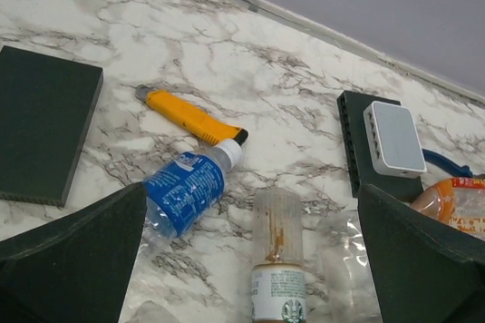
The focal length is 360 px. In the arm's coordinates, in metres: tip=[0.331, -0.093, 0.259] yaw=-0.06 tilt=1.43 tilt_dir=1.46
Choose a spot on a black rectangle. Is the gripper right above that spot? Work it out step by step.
Black rectangle: pixel (35, 100)
Spot straight below the gripper: (171, 288)
Gap right in the image ≈ -0.163 m
Gap up in the image ≈ 0.166 m
Image right, in the arm's axes = (cos(yaw), sin(yaw)) = (cos(-0.06), sin(-0.06)) = (0.998, -0.060)
Image up, in the arm's axes = (-sin(yaw), cos(yaw)) = (0.060, 0.998)
Move = gap right · image right + gap up · image up = -0.163 · (0.998, -0.060) + 0.166 · (0.060, 0.998) = (-0.153, 0.175) m
Target = tip + move = (0.331, -0.093) + (-0.153, 0.175) = (0.178, 0.082) m
Distance to move = √((-0.153)² + 0.175²) = 0.232 m
Lined up (within 0.02 m)? 0.232 ≥ 0.02, so no
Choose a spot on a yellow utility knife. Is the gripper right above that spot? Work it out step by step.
Yellow utility knife: pixel (175, 109)
Spot straight below the gripper: (171, 288)
Gap right in the image ≈ -0.026 m
Gap up in the image ≈ 0.194 m
Image right, in the arm's axes = (cos(yaw), sin(yaw)) = (cos(-0.06), sin(-0.06)) = (0.998, -0.060)
Image up, in the arm's axes = (-sin(yaw), cos(yaw)) = (0.060, 0.998)
Move = gap right · image right + gap up · image up = -0.026 · (0.998, -0.060) + 0.194 · (0.060, 0.998) = (-0.014, 0.195) m
Target = tip + move = (0.331, -0.093) + (-0.014, 0.195) = (0.317, 0.102) m
Distance to move = √((-0.014)² + 0.195²) = 0.196 m
Lined up (within 0.02 m)? 0.196 ≥ 0.02, so no
